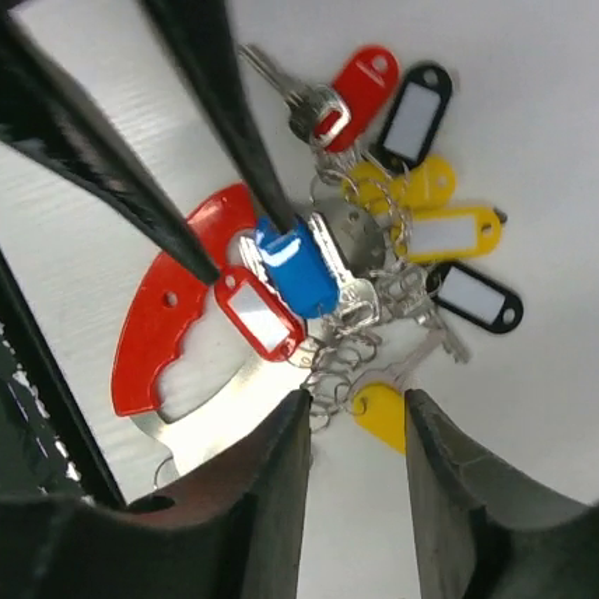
**Question:** If you cut the photo vertically between the black tag located at column 403, row 143 and the blue-tagged key located at column 298, row 272, would the blue-tagged key located at column 298, row 272 be on the right-hand piece?
**Answer:** no

**Question:** If the photo is trimmed a little at a time from the top, which of the blue-tagged key located at column 298, row 272 or the black tag located at column 403, row 143 gets cut off first?
**Answer:** the black tag

**Question:** Told to pick the object farther left in the photo, which should the robot choose: the blue-tagged key located at column 298, row 272 or the yellow tag located at column 428, row 188?
**Answer:** the blue-tagged key

**Question:** Pushing it away from the image centre, which direction does the yellow tag located at column 428, row 188 go: left or right?
**Answer:** right

**Question:** If the black tag located at column 403, row 143 and the red tag located at column 263, row 321 swapped places, which way would the black tag located at column 403, row 143 have to move across the image, left or right?
**Answer:** left

